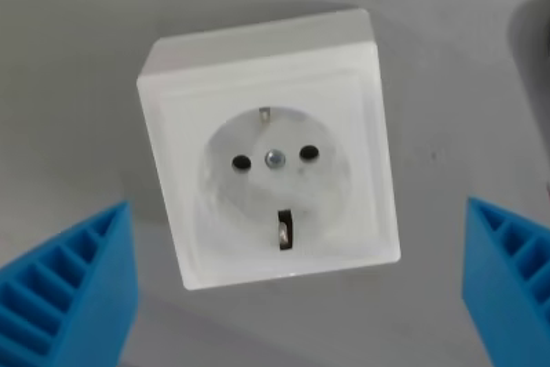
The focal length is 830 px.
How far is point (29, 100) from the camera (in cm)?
25.9
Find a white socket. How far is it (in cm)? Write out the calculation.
Pixel: (266, 113)
Opposite edges: (251, 26), (289, 276)
Size in the image = √((289 − 251)² + (276 − 26)²) = 253 px
Real size ≈ 7.3 cm
Distance = focal length × real size / size in the image = 830 × 7.3 / 253 = 23.9 cm
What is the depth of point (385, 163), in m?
0.217
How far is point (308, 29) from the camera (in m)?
0.231
